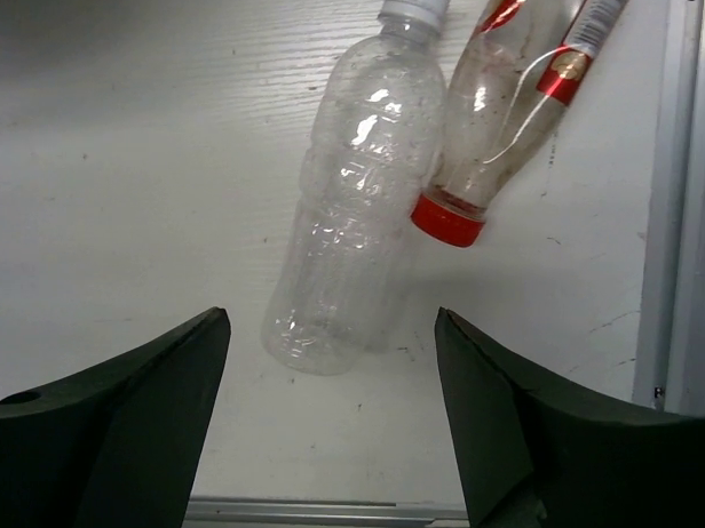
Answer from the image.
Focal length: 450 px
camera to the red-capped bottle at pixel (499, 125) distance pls 219 millimetres
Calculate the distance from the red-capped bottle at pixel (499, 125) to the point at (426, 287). 110 millimetres
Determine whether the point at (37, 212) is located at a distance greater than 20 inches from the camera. No
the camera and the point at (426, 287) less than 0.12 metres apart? No
